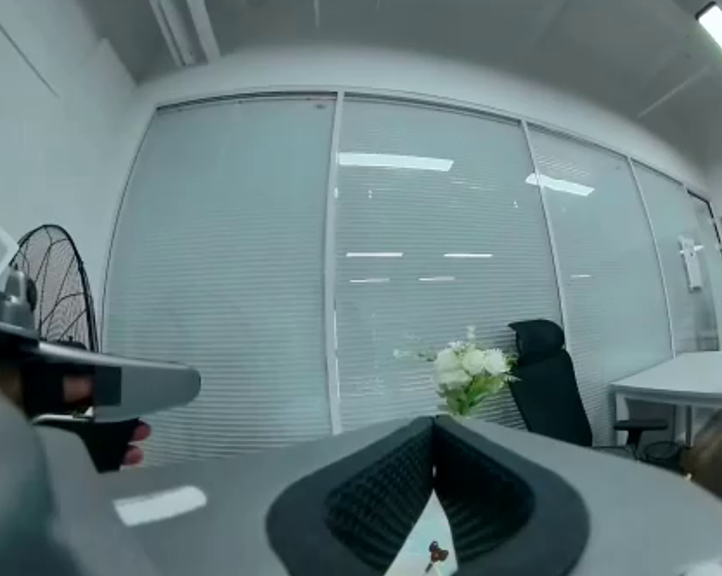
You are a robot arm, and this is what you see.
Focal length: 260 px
Query: camera to the spot at (475, 139) distance pls
Answer in mm. Tell me briefly.
Result: Estimated at 1205 millimetres.
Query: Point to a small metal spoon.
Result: I'd need a view that shows the small metal spoon, and this one doesn't.
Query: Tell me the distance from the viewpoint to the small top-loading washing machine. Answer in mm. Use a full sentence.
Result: This image doesn't seem to have a small top-loading washing machine in it.
Query: Locate a black swivel chair and estimate the distance from the camera (mm).
Result: (547, 362), 877 millimetres
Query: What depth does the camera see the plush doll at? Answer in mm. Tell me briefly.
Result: I can't spot any plush doll.
